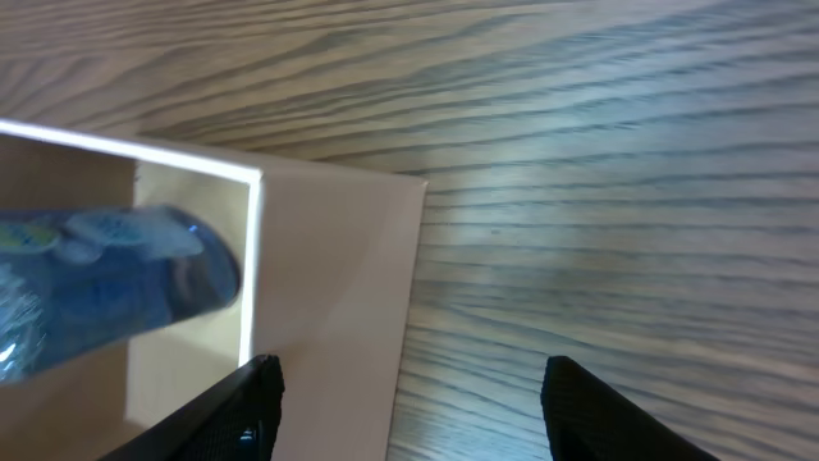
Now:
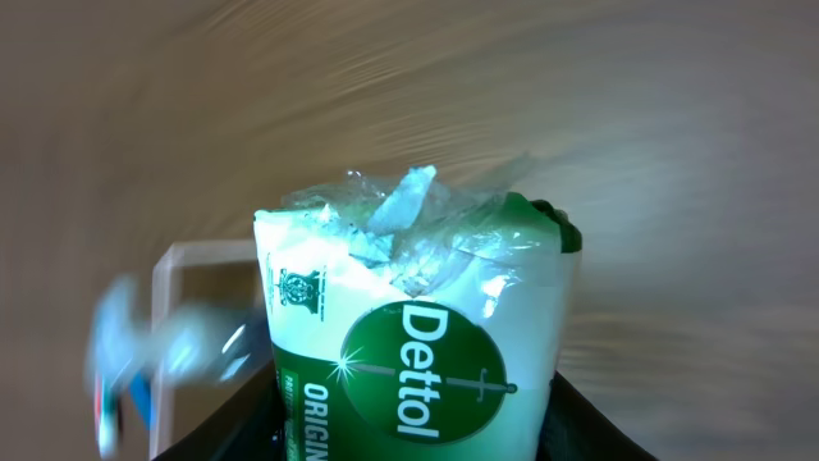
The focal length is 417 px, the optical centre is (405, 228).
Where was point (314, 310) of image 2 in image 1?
moved
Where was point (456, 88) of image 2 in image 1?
out of view
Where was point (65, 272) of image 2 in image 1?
out of view
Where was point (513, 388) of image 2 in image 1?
moved
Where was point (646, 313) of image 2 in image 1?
[800, 363]
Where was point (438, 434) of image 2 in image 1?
moved
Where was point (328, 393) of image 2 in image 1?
moved
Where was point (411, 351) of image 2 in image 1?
moved
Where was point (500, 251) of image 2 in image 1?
moved
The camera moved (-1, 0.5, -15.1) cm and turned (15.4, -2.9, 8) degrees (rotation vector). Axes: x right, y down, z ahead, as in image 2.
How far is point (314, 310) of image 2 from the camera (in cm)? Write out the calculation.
In image 1: it moved, so can't triangulate
Estimated depth ≈ 6.9 cm
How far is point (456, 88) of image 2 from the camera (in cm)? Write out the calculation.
In image 1: out of view, so can't triangulate
Estimated depth ≈ 34.4 cm
